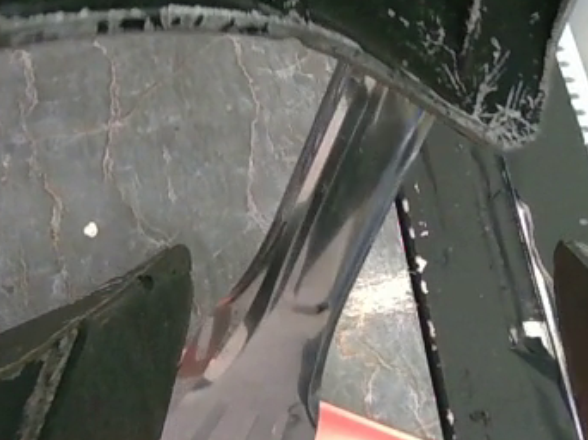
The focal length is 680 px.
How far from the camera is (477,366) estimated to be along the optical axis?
32.3cm

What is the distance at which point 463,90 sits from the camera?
0.130m

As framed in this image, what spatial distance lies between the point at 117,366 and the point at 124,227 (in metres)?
0.230

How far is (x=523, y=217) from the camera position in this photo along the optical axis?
34.6cm

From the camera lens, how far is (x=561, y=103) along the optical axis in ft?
1.221

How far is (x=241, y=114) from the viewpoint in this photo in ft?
1.189

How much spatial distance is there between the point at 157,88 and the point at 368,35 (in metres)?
0.268

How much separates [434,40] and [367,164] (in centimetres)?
3.0

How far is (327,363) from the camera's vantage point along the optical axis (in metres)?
0.321

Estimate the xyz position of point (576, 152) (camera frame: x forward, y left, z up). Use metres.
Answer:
(0.361, -0.159, 0.038)

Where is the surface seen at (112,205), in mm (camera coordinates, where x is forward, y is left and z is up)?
(342, 87, 8)

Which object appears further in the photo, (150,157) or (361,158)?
(150,157)

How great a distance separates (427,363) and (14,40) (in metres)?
0.278

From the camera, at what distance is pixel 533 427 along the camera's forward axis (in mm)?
314

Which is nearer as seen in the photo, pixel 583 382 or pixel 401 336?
pixel 583 382

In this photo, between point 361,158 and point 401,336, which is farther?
point 401,336

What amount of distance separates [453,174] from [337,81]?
0.232 meters

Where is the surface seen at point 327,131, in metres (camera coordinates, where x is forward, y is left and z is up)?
(0.140, -0.007, 0.018)

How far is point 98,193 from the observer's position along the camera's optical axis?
13.52 inches

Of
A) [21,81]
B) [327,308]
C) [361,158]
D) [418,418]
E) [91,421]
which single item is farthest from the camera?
[21,81]

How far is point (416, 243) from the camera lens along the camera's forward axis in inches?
13.47

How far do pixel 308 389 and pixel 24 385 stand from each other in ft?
0.314

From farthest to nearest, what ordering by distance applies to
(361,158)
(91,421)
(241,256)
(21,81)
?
(21,81) → (241,256) → (361,158) → (91,421)
